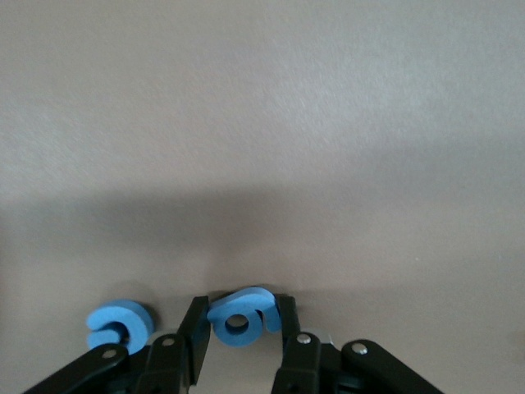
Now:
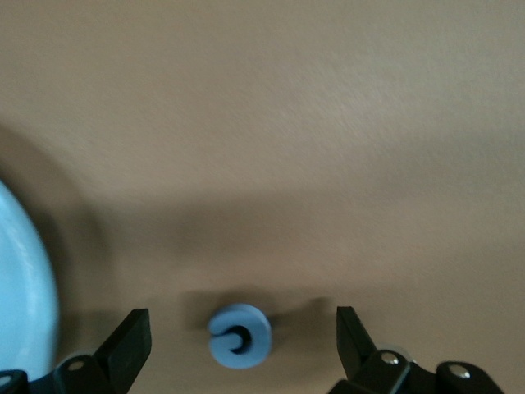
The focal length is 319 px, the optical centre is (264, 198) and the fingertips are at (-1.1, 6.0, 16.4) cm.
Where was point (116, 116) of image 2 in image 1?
out of view
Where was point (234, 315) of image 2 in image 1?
[112, 311]
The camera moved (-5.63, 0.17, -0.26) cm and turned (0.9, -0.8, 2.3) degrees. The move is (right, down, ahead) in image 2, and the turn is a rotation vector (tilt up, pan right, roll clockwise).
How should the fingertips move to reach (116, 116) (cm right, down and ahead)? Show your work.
Match in image 1: out of view, so can't triangulate
Depth ≈ 15.5 cm
Right of the camera = (x - centre x) · depth / focal length = (116 - 264) · 15.5 / 319 = -7.2 cm
Down from the camera = (y - centre y) · depth / focal length = (116 - 198) · 15.5 / 319 = -4.0 cm
From the fingertips = (right, down, depth) - fingertips = (-7.2, -4.0, 15.5) - (-1.1, 6.0, 16.4) = (-6.1, -10.0, -0.9) cm
Between the fingers? no
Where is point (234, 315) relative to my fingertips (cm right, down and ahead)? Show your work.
Match in image 1: (112, 311)
Lens distortion: small
Corrected for the turn = (112, 311) rotated by (-0.9, 0.8, -2.3) degrees = (121, 322)
Parallax in x = 121 - 234 = -113 px
Pixels from centre = 121 - 264 = -143 px
Depth = (focal length · move right - pixels from centre · move ahead) / parallax = (319 · (-5.63) - (-143) · (-0.26)) / (-113) = (-1795.97 - 37.18) / (-113) = -1833.15 / (-113) = 16.2 cm
Right of the camera = (x - centre x) · depth / focal length = (234 - 264) · 16.2 / 319 = -1.5 cm
Down from the camera = (y - centre y) · depth / focal length = (315 - 198) · 16.2 / 319 = 5.9 cm
From the fingertips = (right, down, depth) - fingertips = (-1.5, 5.9, 16.2) - (-1.1, 6.0, 16.4) = (-0.4, -0.1, -0.2) cm
Between the fingers? yes
